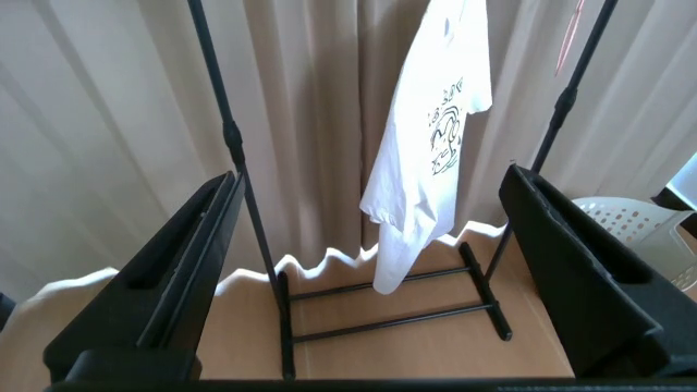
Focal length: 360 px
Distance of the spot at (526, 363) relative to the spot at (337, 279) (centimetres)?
Around 71.3 cm, point to point.
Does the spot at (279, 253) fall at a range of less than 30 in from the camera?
no
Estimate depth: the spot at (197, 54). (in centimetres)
About 81.8 cm.
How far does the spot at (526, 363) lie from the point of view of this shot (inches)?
45.9 in from the camera.
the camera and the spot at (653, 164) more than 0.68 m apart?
yes
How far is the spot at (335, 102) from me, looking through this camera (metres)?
The spot at (335, 102) sits about 0.969 m away.
